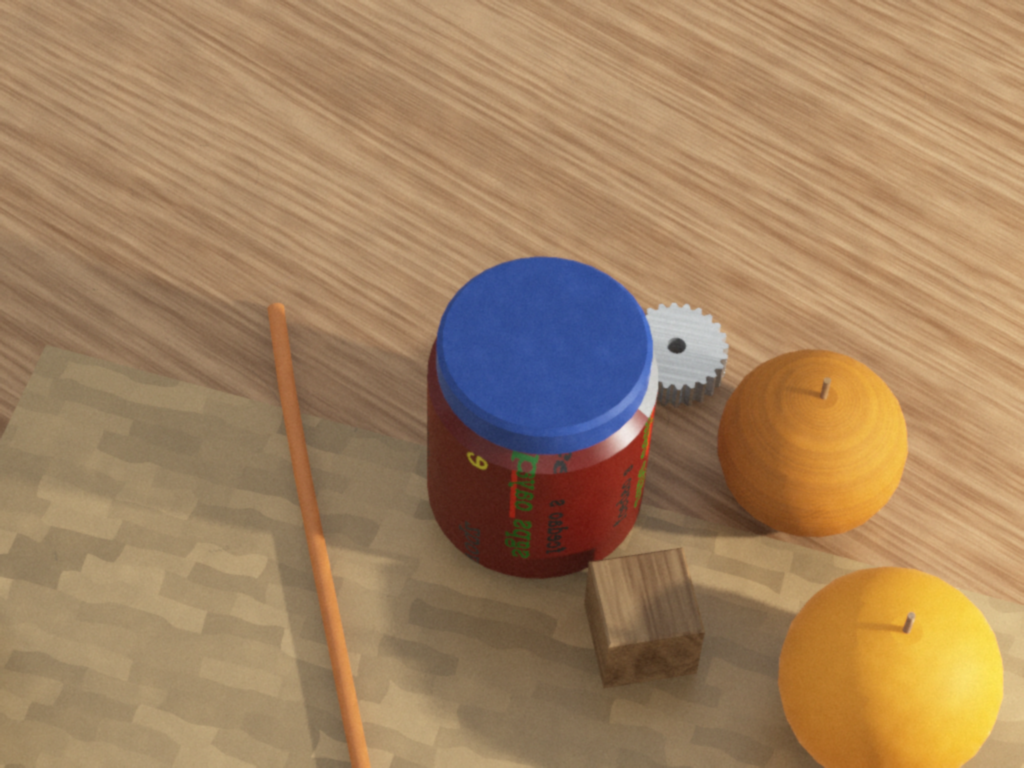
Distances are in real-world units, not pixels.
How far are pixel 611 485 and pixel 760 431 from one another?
5.7cm

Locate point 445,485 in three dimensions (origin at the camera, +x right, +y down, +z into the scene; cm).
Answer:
(-2.3, 3.5, 85.5)

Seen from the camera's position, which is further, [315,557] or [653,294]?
[653,294]

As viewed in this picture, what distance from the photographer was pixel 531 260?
837 millimetres

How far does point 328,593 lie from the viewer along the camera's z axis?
0.870 meters

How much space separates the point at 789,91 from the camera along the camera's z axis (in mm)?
1006

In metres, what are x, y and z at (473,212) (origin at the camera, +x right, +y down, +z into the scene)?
(-0.015, -0.066, 0.969)

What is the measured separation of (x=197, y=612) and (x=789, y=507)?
0.208 m

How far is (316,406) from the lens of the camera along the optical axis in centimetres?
91.9

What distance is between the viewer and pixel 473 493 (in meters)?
0.840

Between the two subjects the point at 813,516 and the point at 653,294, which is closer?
the point at 813,516

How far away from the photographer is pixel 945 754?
2.630ft

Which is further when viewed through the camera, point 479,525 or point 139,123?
point 139,123

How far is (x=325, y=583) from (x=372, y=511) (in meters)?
0.037

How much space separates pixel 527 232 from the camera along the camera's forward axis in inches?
37.97

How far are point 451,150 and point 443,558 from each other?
0.600ft

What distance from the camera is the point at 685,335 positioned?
925mm
